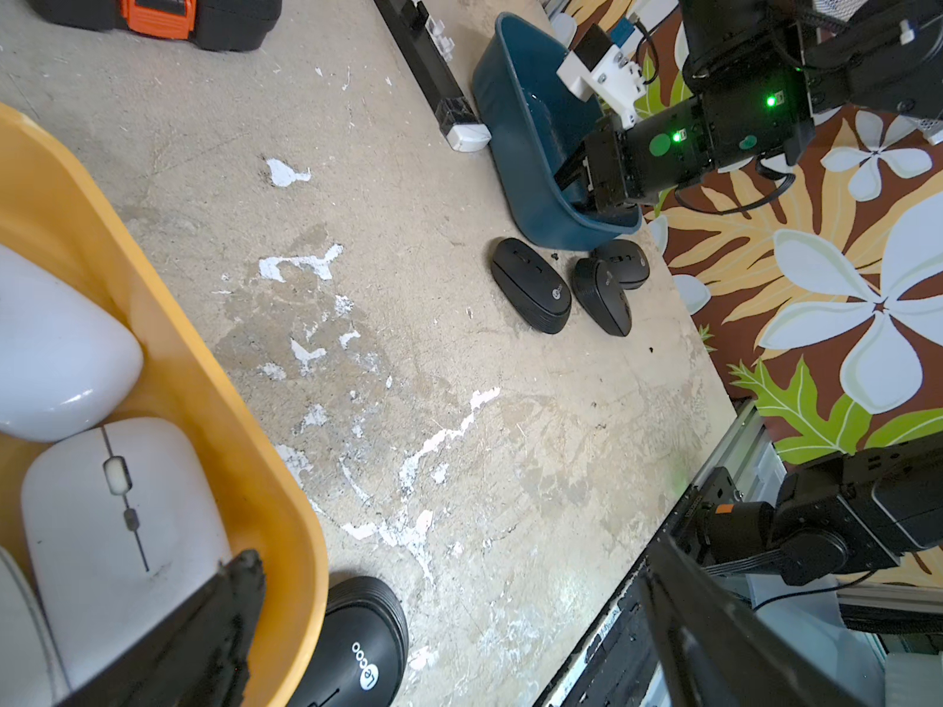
### Suppose a camera move to centre the white mice at 127,541 is too large. Which side of centre will the white mice at 127,541 end up on, right or left?
right

### Were the black mice at 532,283 moved across to the gripper's other side, would it appear left of the gripper in the image?
yes

### In the OpenGL convention, where the camera looks down the negative z axis, which object has a z value nearer to zero, the black mice at 532,283 or the white mice at 127,541?
the white mice

### To crop this photo so the white mice at 127,541 stays in but the black mice at 532,283 is cut off, which side should I trim from, left or right?
right

### Assuming the black mice at 532,283 and the white mice at 127,541 were identical in real size, which would cover fewer pixels, the black mice at 532,283 or the white mice at 127,541?
the black mice

